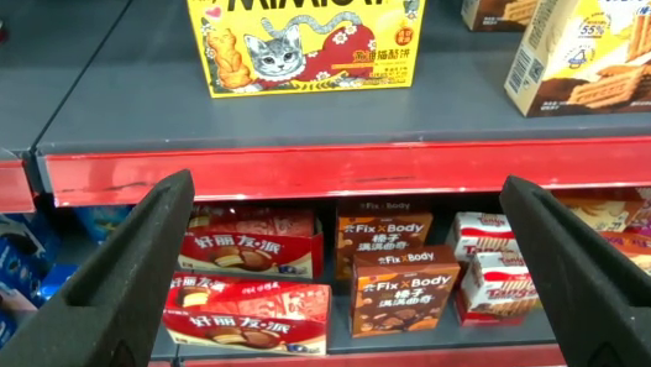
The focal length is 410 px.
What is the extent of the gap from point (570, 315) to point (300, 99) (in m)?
0.300

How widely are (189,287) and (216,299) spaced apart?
4.3 cm

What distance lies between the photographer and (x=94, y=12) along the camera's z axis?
47.9 cm

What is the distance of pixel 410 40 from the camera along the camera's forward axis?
0.350m

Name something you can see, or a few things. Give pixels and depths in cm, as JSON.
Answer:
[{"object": "yellow box", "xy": [304, 31], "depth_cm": 32.7}]

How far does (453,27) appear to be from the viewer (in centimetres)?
49.0

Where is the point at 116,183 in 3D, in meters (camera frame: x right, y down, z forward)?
(-0.161, 0.000, 0.310)

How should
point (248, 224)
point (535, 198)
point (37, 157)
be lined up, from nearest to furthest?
point (535, 198) → point (37, 157) → point (248, 224)

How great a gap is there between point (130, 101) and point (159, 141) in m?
0.066

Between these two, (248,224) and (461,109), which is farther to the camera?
(248,224)

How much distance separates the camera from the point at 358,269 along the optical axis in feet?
2.006

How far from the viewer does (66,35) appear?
1.435 feet

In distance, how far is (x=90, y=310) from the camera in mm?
72

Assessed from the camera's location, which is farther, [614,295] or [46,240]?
[46,240]

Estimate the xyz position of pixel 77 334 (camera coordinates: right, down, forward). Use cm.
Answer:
(-4.2, 2.6, 6.7)

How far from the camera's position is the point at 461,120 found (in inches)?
13.87

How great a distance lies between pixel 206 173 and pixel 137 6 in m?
0.302

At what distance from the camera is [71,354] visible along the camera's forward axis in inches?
2.50
